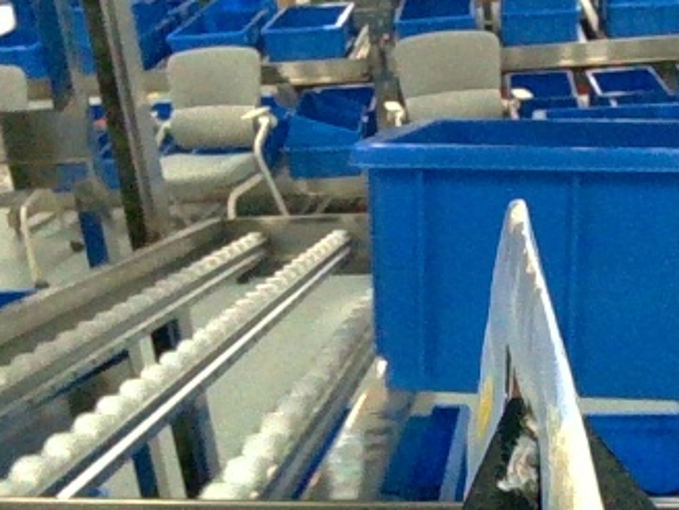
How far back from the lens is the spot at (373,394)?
Close to 65.4cm.
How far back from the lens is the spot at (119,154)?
Close to 122.9cm.
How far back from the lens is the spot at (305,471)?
Close to 60.0cm.
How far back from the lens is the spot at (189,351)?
Close to 83.6cm.
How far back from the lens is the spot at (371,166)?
Close to 55.1cm.
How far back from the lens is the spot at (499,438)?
Close to 8.6cm.
